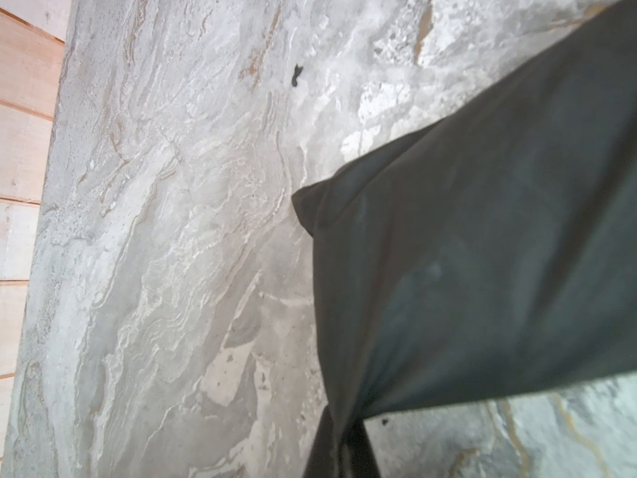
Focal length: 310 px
### is the point at column 229, row 38 more distant from the lens than the point at column 565, row 441
[A] No
[B] Yes
B

### I'd like to know which is nearer the camera: the point at column 17, row 176 or the point at column 533, row 392.
[A] the point at column 533, row 392
[B] the point at column 17, row 176
A

### Is the point at column 412, row 79 less than 2 inches from the camera?
[A] No
[B] Yes
A

### What distance separates the point at column 278, row 99 from the camera?
[A] 5.5 inches
[B] 3.1 inches
A

### is the point at column 233, row 96 further away than 3 inches from cam
[A] No
[B] Yes
B

### how far the point at column 565, row 441 from the point at column 278, row 99
[A] 6.0 inches
[B] 11.3 inches
A

